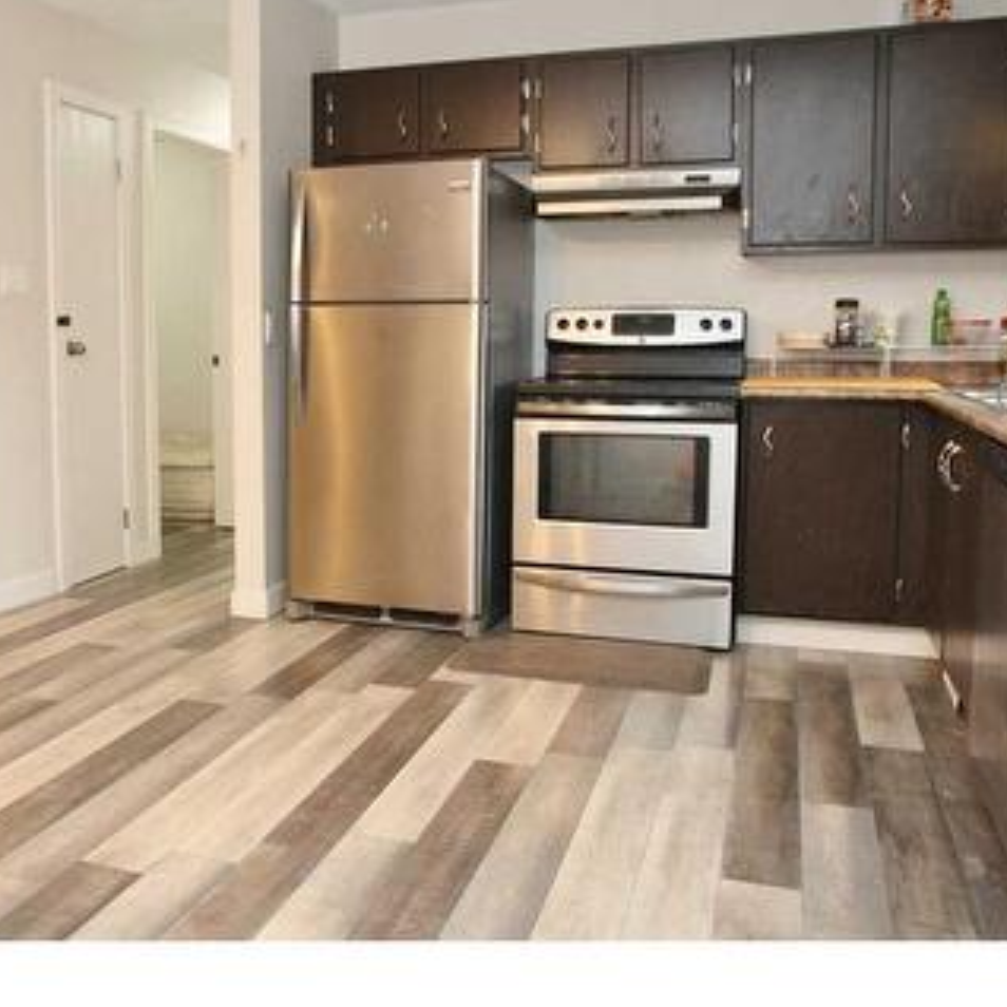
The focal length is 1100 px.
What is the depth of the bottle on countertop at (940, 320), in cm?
385.4
